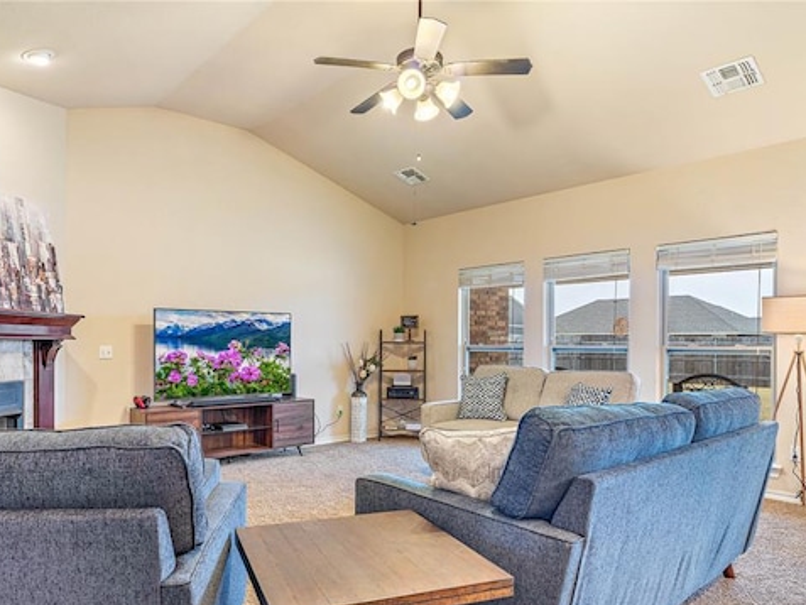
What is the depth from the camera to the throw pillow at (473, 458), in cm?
194.1
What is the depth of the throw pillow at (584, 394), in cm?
439.8
